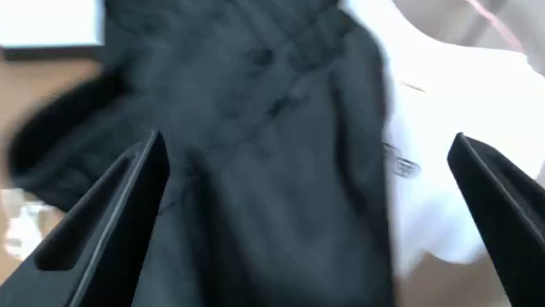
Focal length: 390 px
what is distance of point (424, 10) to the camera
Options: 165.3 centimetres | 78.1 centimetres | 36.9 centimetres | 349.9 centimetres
78.1 centimetres
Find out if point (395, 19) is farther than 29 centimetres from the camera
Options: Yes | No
Yes
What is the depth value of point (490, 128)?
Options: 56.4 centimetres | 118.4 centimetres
56.4 centimetres
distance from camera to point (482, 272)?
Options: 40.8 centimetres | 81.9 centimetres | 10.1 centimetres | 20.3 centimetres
81.9 centimetres
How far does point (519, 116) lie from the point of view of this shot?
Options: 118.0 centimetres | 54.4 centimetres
54.4 centimetres
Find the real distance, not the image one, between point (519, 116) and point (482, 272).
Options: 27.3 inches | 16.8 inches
16.8 inches
